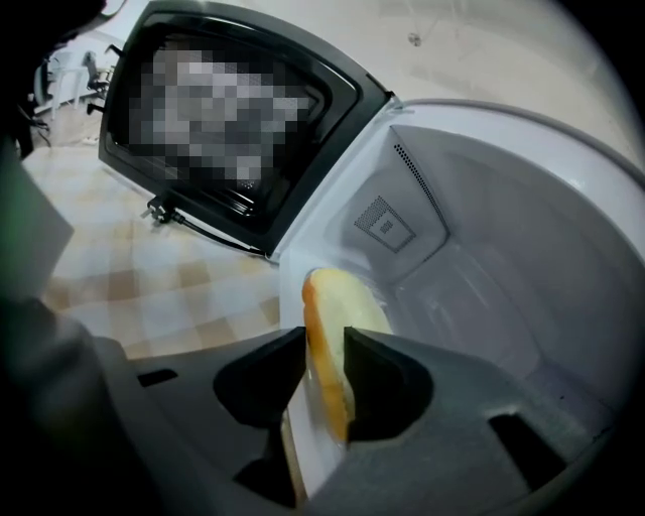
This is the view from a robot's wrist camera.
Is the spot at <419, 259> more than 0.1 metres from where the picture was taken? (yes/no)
yes
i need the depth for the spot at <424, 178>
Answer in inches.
I'd say 6.3 inches.
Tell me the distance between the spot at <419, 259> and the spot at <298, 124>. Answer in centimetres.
I'd say 32.8 centimetres.
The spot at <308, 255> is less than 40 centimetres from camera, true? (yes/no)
yes
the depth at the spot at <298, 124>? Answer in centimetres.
Close to 12.9 centimetres.
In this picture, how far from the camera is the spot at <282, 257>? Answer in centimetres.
It's roughly 20.5 centimetres from the lens.
